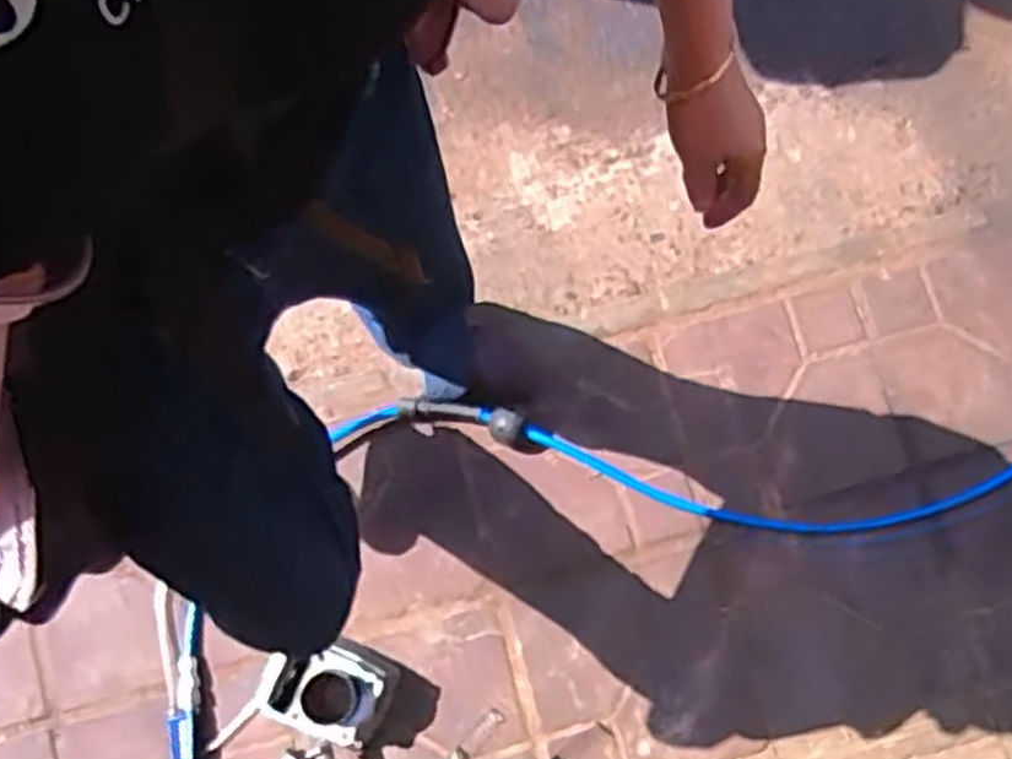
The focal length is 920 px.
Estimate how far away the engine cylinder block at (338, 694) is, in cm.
117.9
